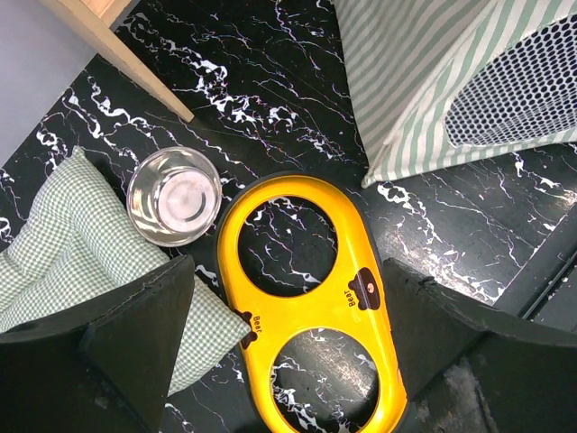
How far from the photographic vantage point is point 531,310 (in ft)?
1.40

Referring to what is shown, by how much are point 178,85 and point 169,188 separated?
168 mm

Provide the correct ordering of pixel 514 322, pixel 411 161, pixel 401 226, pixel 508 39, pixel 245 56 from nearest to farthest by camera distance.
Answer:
pixel 514 322, pixel 508 39, pixel 411 161, pixel 401 226, pixel 245 56

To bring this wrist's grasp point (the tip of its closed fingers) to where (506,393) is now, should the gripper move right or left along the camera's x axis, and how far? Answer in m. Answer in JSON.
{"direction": "right", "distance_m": 0.041}

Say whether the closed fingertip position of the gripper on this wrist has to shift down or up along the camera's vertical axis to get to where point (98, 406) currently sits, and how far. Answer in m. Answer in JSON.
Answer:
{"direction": "down", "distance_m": 0.022}

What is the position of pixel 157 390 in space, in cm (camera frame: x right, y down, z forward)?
(-4.2, 5.4, 11.0)

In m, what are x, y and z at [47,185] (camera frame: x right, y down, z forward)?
(-0.339, -0.048, 0.487)

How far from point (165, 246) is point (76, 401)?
419 millimetres

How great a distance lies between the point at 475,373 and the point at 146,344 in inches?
3.38

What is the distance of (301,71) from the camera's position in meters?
0.52

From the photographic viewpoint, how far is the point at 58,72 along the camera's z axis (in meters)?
0.55

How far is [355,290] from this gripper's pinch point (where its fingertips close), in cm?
28.7

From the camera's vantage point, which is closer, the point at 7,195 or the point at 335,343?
the point at 335,343

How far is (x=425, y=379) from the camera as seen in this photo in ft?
0.33

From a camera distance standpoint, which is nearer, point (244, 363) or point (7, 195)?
point (244, 363)

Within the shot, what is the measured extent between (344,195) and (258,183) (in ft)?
0.40

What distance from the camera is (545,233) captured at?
432 mm

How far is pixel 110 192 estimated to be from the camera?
49.5cm

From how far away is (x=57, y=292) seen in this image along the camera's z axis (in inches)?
18.10

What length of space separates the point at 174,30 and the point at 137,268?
384 mm

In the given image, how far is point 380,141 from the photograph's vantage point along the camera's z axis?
1.276ft

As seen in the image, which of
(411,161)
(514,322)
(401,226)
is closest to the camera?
(514,322)

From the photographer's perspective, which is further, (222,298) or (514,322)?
(222,298)

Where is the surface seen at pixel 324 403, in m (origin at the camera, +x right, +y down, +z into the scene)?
(0.044, 0.235, 0.446)

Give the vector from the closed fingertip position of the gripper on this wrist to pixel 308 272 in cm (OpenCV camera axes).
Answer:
(2.7, 5.2, 32.3)

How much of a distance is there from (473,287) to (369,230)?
14.7 cm

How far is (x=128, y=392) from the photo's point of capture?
9.1 cm
